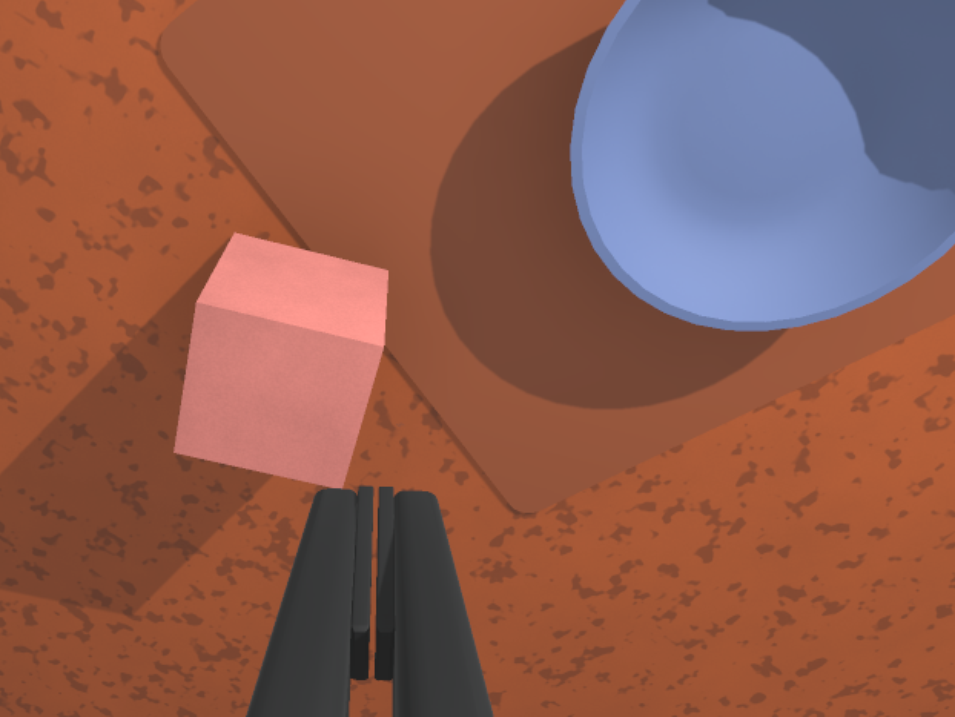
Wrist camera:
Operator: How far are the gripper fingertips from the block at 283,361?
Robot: The block at 283,361 lies roughly 3.7 inches from the fingertips.
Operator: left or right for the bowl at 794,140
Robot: Aligning the TCP with the bowl at 794,140 requires a shift to the right.
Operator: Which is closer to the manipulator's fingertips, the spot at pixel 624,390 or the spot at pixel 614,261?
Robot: Given the spot at pixel 624,390 and the spot at pixel 614,261, the closer one to the gripper is the spot at pixel 614,261.
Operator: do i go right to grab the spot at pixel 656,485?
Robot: Yes.
